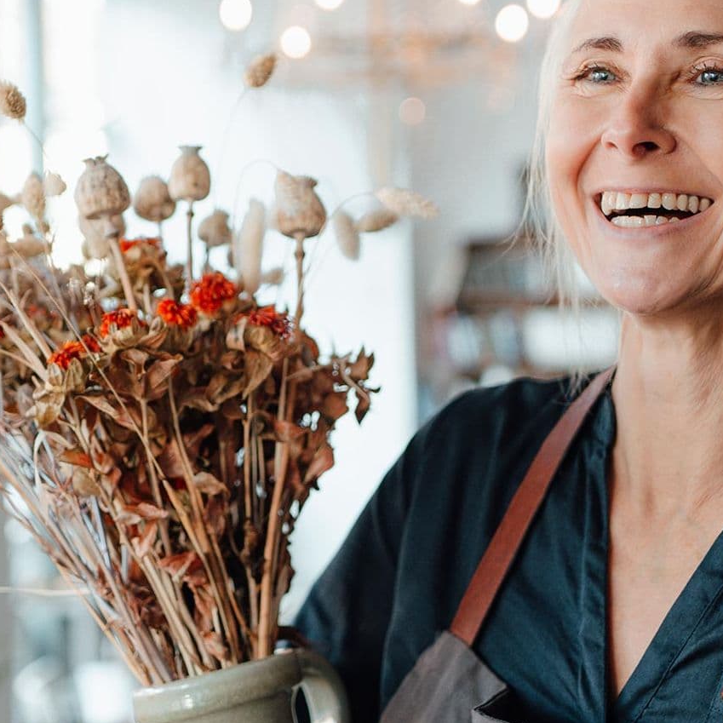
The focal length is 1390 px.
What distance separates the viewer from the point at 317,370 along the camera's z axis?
985mm

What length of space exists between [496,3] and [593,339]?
1623mm

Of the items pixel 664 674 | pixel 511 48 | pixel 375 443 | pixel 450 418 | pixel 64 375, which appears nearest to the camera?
pixel 64 375

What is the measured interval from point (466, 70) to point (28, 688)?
7.96ft

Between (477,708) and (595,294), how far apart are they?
0.43 meters

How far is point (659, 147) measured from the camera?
1077 millimetres

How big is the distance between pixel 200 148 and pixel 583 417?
435mm

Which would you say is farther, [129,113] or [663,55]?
[129,113]

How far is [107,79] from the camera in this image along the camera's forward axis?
6.19 meters

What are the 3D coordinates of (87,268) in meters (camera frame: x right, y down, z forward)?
(-0.20, -0.07, 1.04)

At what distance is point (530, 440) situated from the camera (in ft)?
4.15

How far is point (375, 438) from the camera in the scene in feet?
19.6

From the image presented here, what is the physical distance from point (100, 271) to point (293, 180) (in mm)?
174

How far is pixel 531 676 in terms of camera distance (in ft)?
3.71

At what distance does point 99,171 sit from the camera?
938mm

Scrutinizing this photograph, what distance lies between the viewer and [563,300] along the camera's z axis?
1.45 metres

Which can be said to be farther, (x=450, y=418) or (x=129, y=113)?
(x=129, y=113)

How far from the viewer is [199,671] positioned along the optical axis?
1.00 m

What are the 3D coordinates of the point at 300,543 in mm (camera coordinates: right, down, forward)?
(-255, 764, 5835)

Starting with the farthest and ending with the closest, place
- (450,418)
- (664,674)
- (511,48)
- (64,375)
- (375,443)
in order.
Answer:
1. (375,443)
2. (511,48)
3. (450,418)
4. (664,674)
5. (64,375)

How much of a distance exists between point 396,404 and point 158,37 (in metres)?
1.95

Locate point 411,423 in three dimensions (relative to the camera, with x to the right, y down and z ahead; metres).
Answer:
(0.22, 0.27, 5.99)
